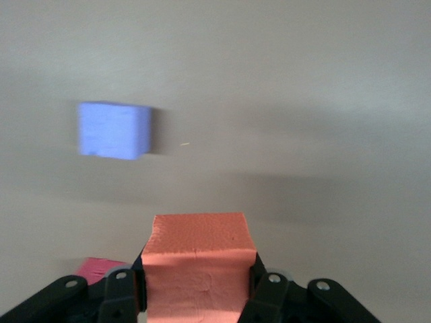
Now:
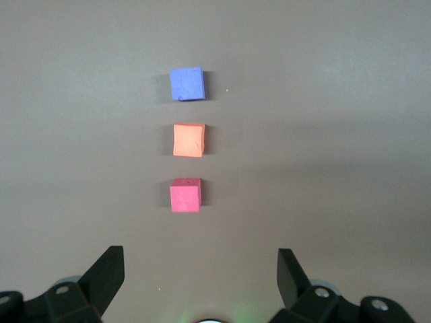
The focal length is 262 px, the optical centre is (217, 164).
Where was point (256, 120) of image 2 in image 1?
[227, 196]
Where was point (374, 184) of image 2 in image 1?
[385, 310]
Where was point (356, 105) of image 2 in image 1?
[385, 200]
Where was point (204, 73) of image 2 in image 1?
[153, 109]
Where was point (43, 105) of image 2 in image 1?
out of view
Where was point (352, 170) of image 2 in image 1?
[357, 288]
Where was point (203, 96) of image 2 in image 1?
[137, 157]
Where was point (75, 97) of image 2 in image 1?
out of view
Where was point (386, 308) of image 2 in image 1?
on the gripper
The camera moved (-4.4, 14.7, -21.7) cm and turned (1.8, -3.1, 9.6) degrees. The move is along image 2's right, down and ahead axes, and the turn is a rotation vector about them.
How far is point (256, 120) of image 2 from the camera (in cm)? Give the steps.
Same point in image 1: (227, 196)
Lens distortion: small
Without the rotation = (227, 196) rotated by (-1.8, 3.1, -9.6) degrees = (247, 201)
Parallax in y = 201 − 120 = 81 px
Pixels from centre = 201 − 164 = 37 px
Depth = (focal length × move down − pixels from centre × move ahead) ÷ parallax = (262 × 14.7 − 37 × (-21.7)) ÷ 81 = (3851.4 − (-802.9)) ÷ 81 = 4654.3 ÷ 81 = 57.5 cm
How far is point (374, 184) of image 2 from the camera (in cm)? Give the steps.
Same point in image 1: (385, 310)
Lens distortion: small
Without the rotation = (385, 310) rotated by (-1.8, 3.1, -9.6) degrees = (433, 294)
Parallax in y = 294 − 184 = 110 px
Pixels from centre = 294 − 164 = 130 px
Depth = (focal length × move down − pixels from centre × move ahead) ÷ parallax = (262 × 14.7 − 130 × (-21.7)) ÷ 110 = (3851.4 − (-2821)) ÷ 110 = 6672.4 ÷ 110 = 60.7 cm
